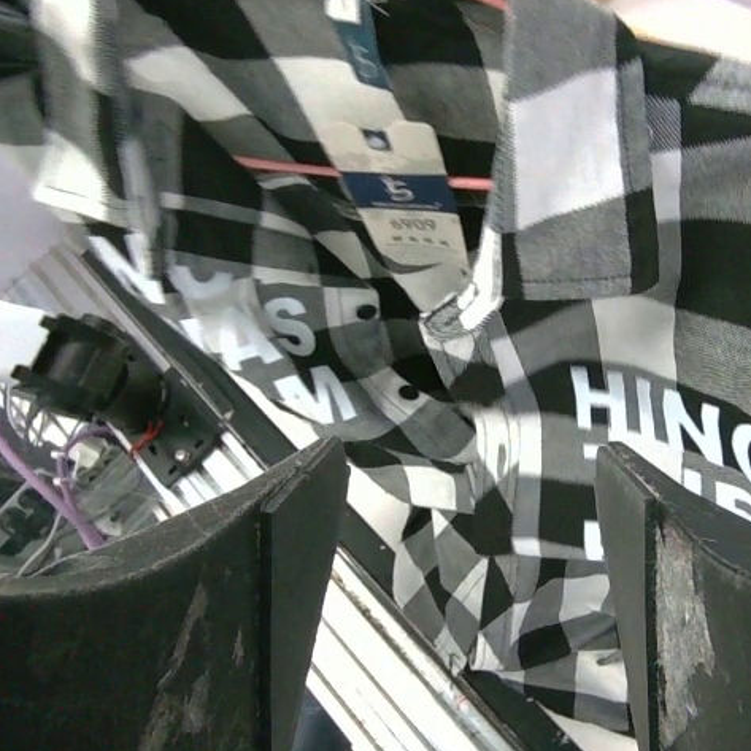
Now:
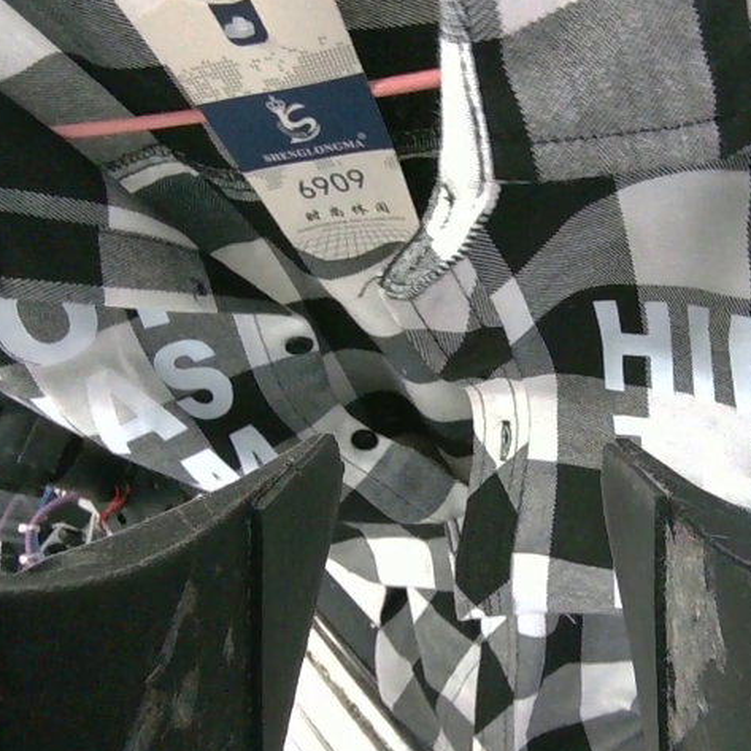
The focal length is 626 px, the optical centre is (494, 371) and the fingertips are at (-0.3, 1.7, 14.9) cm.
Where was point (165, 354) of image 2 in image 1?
[272, 305]
